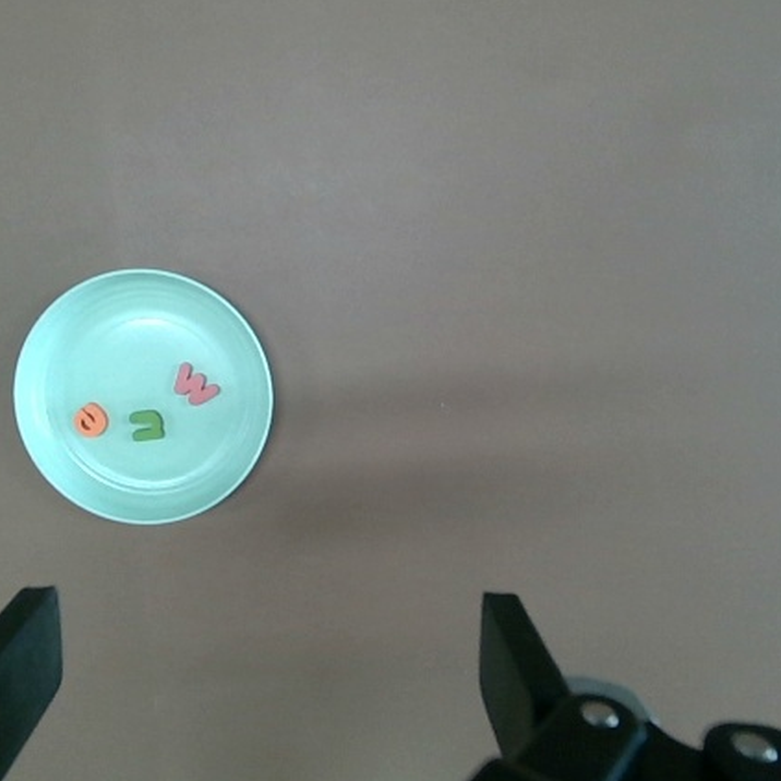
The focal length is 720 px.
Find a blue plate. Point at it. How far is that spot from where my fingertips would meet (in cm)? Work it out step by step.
Where the fingertips would meet: at (277, 606), depth ≈ 16.4 cm
Blue plate: at (144, 394), depth ≈ 56.6 cm
Forward = object depth - fingertip depth = 56.6 - 16.4 = 40.2 cm
Right of the fingertips ≈ -13.1 cm
Down from the fingertips ≈ -2.2 cm
Distance = √(forward² + right² + down²) = √(40.2² + (-13.1)² + (-2.2)²) = 42.3 cm
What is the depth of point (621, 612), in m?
0.58
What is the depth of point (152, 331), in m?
0.56
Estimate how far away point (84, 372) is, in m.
0.56
